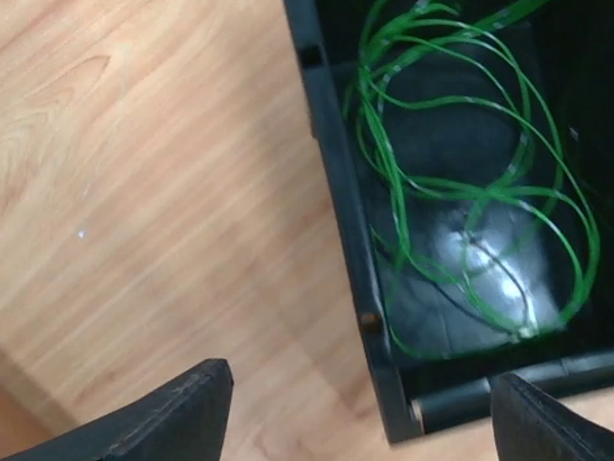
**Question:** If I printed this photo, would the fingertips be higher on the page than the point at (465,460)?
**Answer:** yes

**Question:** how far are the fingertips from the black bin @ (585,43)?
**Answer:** roughly 16.1 cm

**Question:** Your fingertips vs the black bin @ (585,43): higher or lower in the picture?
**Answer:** lower

